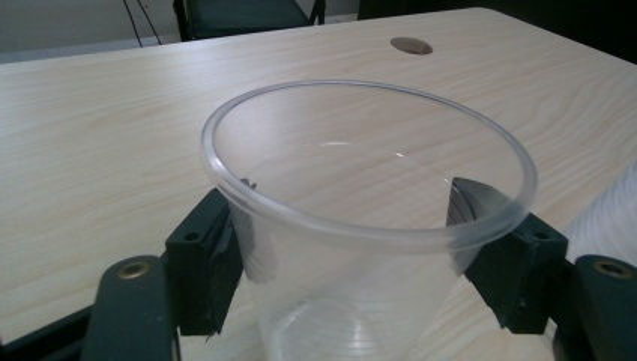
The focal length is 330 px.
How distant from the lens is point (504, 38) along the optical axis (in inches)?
16.71

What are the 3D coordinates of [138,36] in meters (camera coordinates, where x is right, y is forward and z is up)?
(-0.678, 1.219, 0.542)

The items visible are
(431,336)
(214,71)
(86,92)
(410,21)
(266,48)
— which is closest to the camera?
(431,336)

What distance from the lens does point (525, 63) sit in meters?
0.37

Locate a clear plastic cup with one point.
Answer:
(361, 226)

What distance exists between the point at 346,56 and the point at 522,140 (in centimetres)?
18.0

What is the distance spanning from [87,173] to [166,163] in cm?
4.1

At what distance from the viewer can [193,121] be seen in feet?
0.75

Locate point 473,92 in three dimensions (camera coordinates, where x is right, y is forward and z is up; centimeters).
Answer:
(14.5, 30.4, 8.3)

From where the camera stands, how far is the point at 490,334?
0.14 meters

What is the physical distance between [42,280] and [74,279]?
0.01 meters

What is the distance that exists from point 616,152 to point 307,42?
0.29m

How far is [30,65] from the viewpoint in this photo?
0.26 meters

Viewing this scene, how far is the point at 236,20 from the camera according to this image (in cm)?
100.4

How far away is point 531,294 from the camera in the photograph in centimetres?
7.0

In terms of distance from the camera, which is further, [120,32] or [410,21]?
[120,32]

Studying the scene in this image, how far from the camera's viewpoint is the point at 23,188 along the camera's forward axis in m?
0.17

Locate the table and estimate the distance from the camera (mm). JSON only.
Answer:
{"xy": [90, 136], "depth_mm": 206}

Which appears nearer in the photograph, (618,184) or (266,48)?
(618,184)
